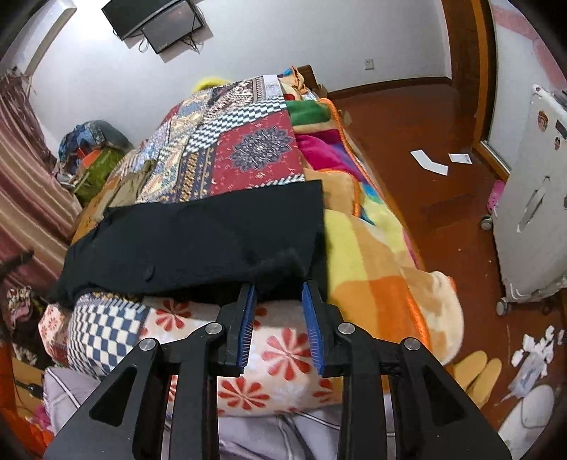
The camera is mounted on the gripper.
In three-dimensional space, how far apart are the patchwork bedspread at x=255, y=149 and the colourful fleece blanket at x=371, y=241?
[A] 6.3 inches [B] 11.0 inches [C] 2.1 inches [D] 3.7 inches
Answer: B
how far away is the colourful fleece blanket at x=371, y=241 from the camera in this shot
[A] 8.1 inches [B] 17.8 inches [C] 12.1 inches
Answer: A
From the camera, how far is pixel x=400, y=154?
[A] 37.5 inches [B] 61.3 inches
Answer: A
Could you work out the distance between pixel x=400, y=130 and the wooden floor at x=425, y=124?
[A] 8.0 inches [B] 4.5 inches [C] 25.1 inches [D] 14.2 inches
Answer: A
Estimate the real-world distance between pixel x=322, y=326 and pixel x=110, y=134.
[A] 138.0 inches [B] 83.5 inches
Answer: B
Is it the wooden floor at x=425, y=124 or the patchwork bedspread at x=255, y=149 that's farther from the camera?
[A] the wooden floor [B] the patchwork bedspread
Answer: A
